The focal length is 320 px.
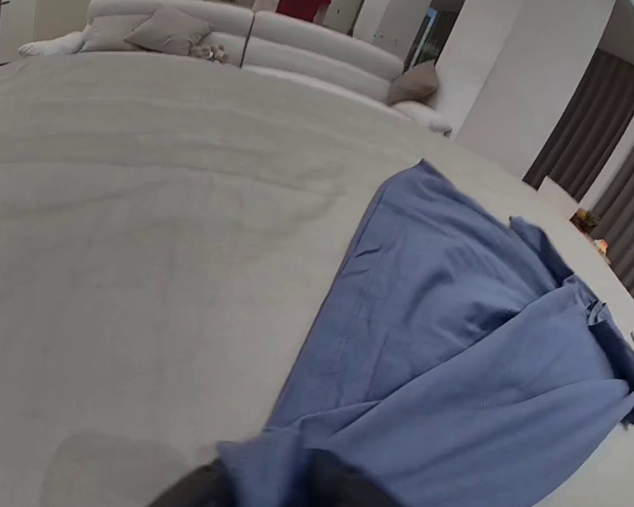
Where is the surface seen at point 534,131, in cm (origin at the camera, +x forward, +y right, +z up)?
(199.1, 160.2, 97.4)

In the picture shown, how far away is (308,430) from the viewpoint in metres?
0.10

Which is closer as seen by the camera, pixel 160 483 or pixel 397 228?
pixel 160 483

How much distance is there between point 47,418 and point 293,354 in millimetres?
104

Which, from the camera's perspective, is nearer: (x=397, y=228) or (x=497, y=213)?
(x=397, y=228)

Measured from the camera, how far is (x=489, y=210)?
47.2 cm

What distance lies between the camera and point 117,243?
5.85 inches

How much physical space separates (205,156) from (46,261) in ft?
0.54

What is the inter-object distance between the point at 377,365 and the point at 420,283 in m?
0.08

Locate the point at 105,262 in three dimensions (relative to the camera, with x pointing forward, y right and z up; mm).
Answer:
(136, -103, -1)

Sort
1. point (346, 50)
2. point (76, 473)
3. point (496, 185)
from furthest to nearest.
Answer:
point (346, 50), point (496, 185), point (76, 473)

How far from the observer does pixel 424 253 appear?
23.5 cm

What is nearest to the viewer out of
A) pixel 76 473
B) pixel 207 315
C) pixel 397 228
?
pixel 76 473

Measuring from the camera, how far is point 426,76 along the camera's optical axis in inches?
82.64

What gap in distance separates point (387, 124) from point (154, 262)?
2.241ft

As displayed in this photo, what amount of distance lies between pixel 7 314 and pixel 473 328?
0.25 metres

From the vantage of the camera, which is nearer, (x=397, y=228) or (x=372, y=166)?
(x=397, y=228)

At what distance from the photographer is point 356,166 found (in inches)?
14.20

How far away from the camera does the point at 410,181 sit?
14.74 inches

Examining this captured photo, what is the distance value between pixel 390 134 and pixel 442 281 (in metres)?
0.48

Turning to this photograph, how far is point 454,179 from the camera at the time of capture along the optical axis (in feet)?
1.72

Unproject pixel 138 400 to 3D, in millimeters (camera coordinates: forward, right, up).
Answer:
(94, -64, -51)

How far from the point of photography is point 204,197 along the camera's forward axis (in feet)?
0.68
